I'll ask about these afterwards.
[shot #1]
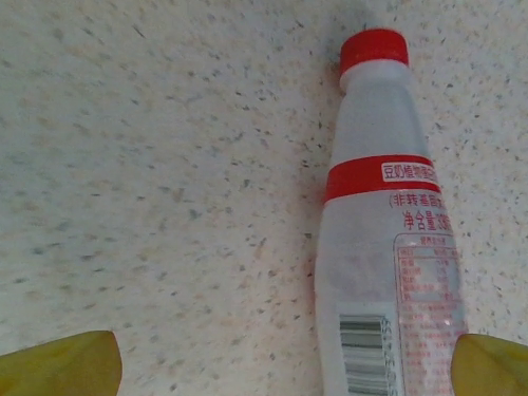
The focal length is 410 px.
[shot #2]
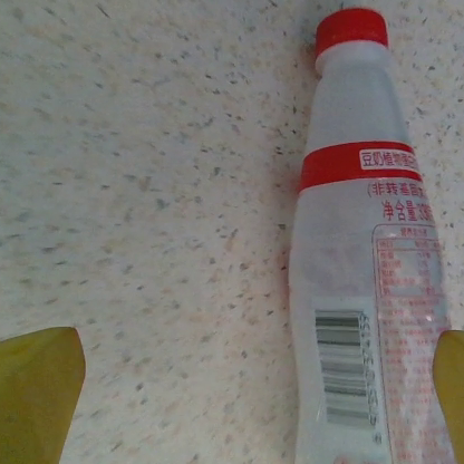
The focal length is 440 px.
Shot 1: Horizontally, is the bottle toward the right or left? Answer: right
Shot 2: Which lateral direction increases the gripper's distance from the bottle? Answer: left
